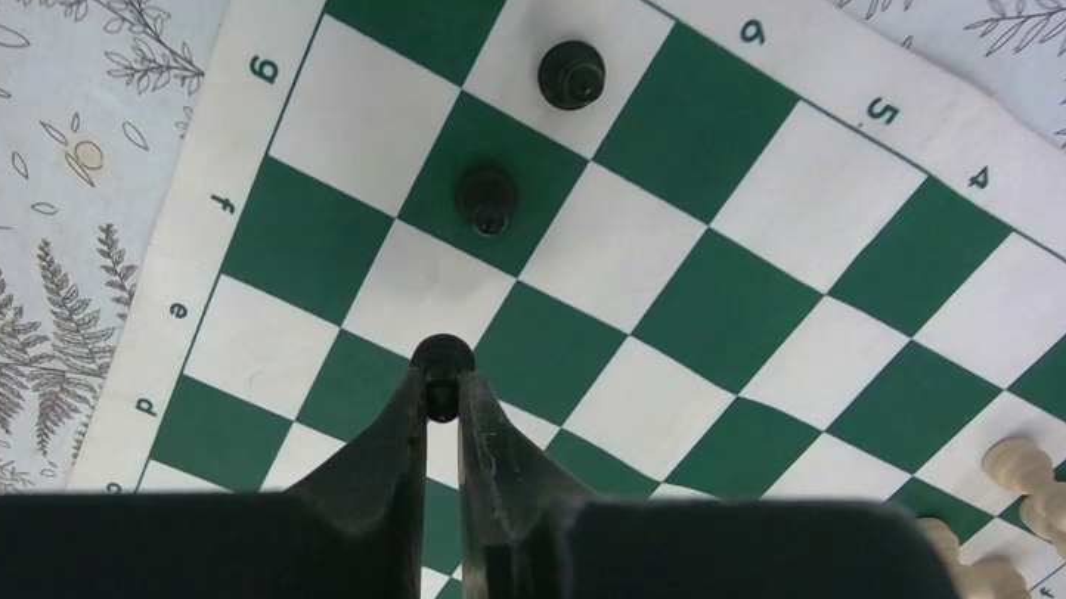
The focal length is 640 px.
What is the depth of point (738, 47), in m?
0.150
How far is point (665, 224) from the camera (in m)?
0.168
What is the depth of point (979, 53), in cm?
15.0
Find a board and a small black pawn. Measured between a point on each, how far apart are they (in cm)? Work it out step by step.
Board: at (758, 309), depth ≈ 17.8 cm
Small black pawn: at (570, 67), depth ≈ 14.5 cm
Offset across the image ≈ 8.1 cm
Depth offset = 17.8 - 14.5 = 3.3 cm
Total distance = √(offset across the image² + depth offset²) = √(8.1² + 3.3²) = 8.7 cm
